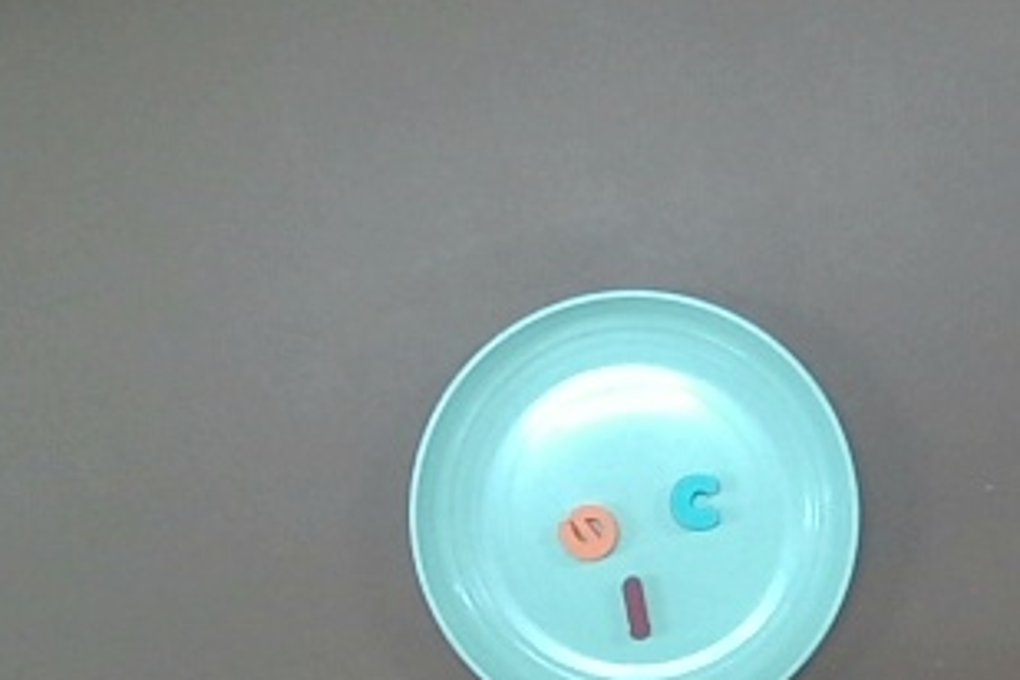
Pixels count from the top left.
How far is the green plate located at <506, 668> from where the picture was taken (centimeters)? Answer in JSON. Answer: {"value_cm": 57.3}
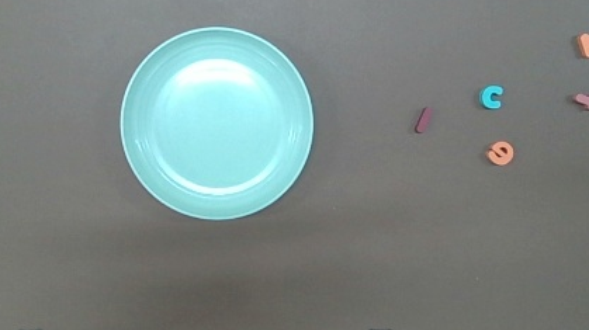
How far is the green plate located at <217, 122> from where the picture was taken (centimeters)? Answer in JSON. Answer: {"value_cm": 57.6}
